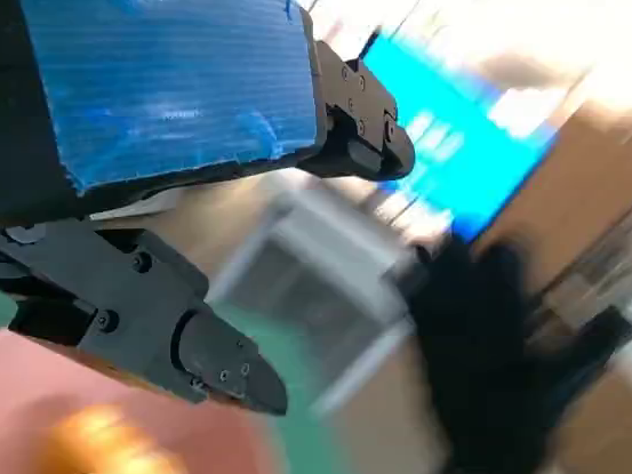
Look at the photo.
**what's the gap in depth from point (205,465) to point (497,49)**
3.23 m.

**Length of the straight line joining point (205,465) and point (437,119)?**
1.17 m.

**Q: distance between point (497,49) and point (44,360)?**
4.01 m.

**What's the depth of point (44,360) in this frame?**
0.28 m.

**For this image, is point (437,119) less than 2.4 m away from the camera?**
Yes.

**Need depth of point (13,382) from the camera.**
0.26 m.

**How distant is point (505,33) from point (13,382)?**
4.08 m.

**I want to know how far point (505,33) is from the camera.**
3.54 m.

